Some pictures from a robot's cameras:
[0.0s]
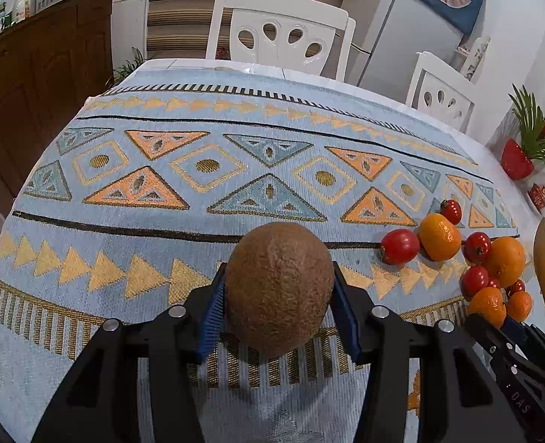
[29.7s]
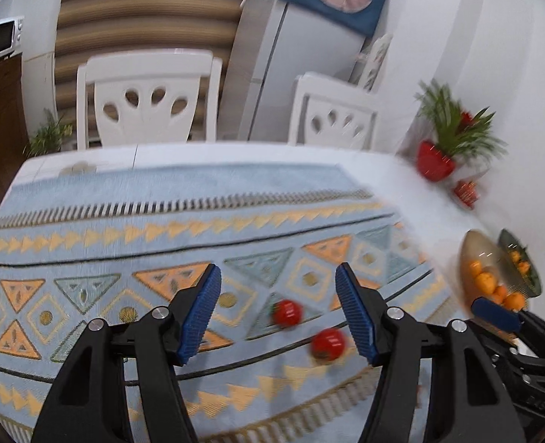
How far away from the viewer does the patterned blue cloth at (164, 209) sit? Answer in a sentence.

It's roughly 27.4cm from the lens.

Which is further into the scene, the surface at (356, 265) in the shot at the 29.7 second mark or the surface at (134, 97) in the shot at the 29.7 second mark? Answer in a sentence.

The surface at (134, 97) in the shot at the 29.7 second mark is more distant.

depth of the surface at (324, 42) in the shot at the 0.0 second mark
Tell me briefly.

Roughly 46.3cm from the viewpoint.

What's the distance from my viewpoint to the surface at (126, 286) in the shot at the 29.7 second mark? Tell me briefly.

Maybe 19.3cm.

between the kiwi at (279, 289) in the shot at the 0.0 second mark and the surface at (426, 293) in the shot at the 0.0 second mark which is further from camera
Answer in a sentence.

That's the surface at (426, 293) in the shot at the 0.0 second mark.

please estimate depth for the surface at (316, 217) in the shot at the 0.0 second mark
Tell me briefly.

Looks like 17.3cm.

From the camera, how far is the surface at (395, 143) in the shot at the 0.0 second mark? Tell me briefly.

26.9cm.

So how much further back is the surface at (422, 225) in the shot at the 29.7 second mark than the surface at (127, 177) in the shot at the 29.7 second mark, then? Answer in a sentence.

The surface at (422, 225) in the shot at the 29.7 second mark sits 13.6cm further back.

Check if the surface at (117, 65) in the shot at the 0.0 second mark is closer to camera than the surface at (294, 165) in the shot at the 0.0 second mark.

nope

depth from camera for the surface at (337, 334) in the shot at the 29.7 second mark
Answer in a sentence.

The camera is 19.5cm from the surface at (337, 334) in the shot at the 29.7 second mark.

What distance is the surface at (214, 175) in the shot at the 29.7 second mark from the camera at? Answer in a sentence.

I'd estimate 36.3cm.

